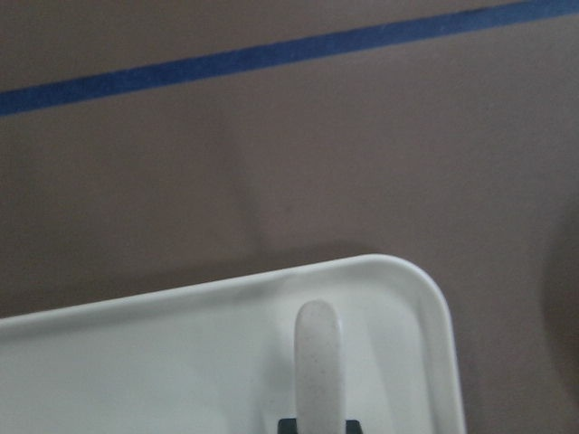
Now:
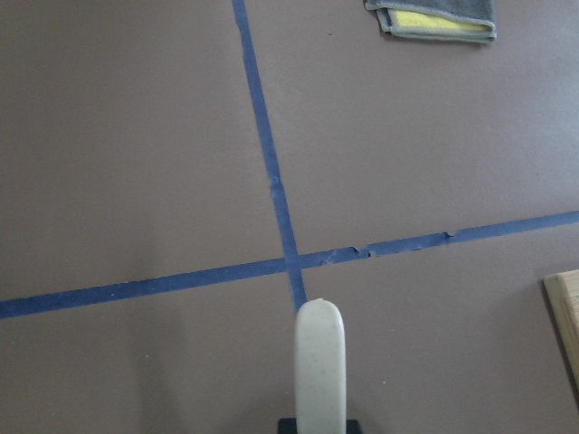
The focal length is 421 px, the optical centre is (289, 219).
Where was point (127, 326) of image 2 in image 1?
[454, 76]
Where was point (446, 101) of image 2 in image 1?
out of view
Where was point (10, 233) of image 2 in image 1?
out of view
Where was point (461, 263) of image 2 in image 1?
out of view
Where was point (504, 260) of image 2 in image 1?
out of view
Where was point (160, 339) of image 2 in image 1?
[494, 92]
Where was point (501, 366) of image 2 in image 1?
out of view
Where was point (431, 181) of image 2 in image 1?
out of view
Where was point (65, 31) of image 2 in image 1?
out of view
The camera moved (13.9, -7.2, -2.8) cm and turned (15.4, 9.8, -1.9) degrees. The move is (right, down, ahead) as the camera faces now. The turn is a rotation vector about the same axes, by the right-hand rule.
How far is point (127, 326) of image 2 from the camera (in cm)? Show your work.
Same point in image 1: (454, 76)
Lens distortion: small
Without the rotation = (454, 76) rotated by (-15.4, -9.8, 1.9) degrees = (372, 202)
Parallax in x = 372 - 127 = 245 px
Pixels from centre = 372 - 289 = 83 px
Depth = (focal length * move right - pixels from centre * move ahead) / parallax = (421 * 13.9 - 83 * (-2.8)) / 245 = (5851.9 - (-232.4)) / 245 = 6084.3 / 245 = 24.8 cm
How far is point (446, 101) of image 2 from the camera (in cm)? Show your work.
Same point in image 1: out of view, so can't triangulate
Depth by eye: about 36.6 cm
